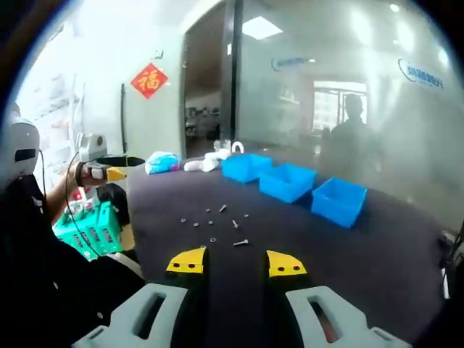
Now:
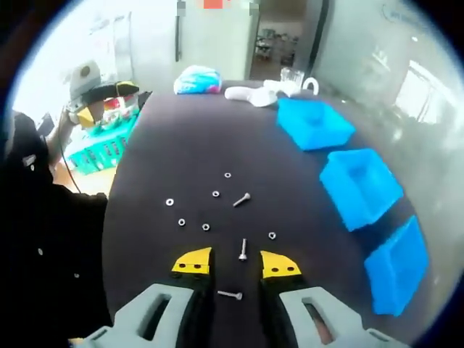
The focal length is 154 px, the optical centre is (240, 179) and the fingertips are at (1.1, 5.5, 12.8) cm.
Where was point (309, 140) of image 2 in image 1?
[246, 175]
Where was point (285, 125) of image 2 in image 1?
[229, 174]
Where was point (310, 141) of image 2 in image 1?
[247, 176]
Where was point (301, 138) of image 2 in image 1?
[241, 176]
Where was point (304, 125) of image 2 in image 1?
[241, 168]
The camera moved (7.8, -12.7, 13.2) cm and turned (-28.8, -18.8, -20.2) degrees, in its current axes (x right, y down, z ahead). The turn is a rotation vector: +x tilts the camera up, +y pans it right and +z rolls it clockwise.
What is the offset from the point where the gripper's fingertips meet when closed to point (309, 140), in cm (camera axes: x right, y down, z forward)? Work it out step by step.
Same point in image 1: (246, 175)
Lens distortion: too large to triangulate
Depth by eye ≈ 25.6 cm
Right of the camera ≈ 12.6 cm
Down from the camera ≈ -7.1 cm
From the fingertips = (right, down, depth) − fingertips = (12.6, -7.1, 25.6) − (1.1, 5.5, 12.8) = (11.5, -12.6, 12.8) cm
Between the fingers? no
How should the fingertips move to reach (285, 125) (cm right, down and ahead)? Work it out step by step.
Same point in image 1: (229, 174)
Lens distortion: too large to triangulate
Depth by eye ≈ 30.6 cm
Right of the camera ≈ 9.6 cm
Down from the camera ≈ -11.4 cm
From the fingertips = (right, down, depth) − fingertips = (9.6, -11.4, 30.6) − (1.1, 5.5, 12.8) = (8.5, -16.9, 17.8) cm
Between the fingers? no
